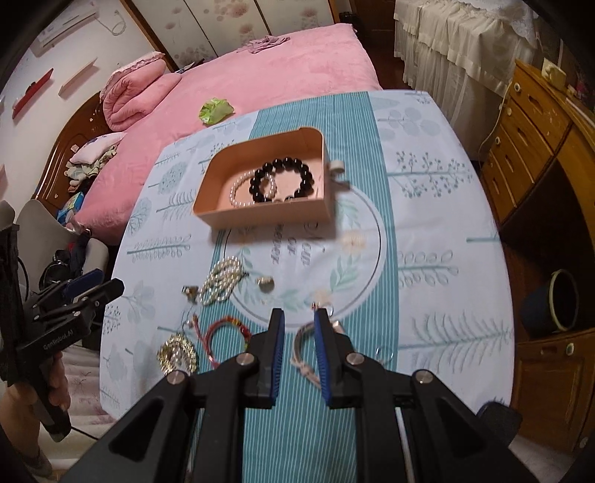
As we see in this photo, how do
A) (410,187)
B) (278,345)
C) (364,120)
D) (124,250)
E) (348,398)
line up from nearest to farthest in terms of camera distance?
(348,398) < (278,345) < (410,187) < (364,120) < (124,250)

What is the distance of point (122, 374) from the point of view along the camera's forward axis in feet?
0.867

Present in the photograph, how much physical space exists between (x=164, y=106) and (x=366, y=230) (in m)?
1.633

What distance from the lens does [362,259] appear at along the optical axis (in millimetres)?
236

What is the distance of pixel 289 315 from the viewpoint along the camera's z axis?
23.5 centimetres

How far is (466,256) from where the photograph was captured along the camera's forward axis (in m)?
0.202

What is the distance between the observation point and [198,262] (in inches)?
11.70

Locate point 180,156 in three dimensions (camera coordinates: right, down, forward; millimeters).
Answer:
(-271, -230, 437)

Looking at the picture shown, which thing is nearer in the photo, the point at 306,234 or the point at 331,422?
the point at 331,422

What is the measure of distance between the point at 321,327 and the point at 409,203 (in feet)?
0.689

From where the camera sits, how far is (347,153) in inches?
11.72

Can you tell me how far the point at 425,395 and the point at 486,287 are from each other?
0.206 meters

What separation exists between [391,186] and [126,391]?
1.689 ft

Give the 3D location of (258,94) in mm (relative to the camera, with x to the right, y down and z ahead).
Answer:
(-153, -618, 697)

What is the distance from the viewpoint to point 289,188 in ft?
0.979

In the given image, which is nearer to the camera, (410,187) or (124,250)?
(410,187)

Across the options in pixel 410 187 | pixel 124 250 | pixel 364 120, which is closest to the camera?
pixel 410 187

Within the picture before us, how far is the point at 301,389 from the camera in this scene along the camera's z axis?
20.1 cm

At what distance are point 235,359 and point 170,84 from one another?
2.174 meters

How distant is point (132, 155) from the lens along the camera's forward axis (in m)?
0.888

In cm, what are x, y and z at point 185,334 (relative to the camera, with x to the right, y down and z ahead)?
(-14.7, 10.3, 26.0)

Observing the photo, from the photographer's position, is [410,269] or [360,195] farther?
[360,195]

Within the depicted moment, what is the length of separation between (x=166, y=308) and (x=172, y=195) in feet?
0.736
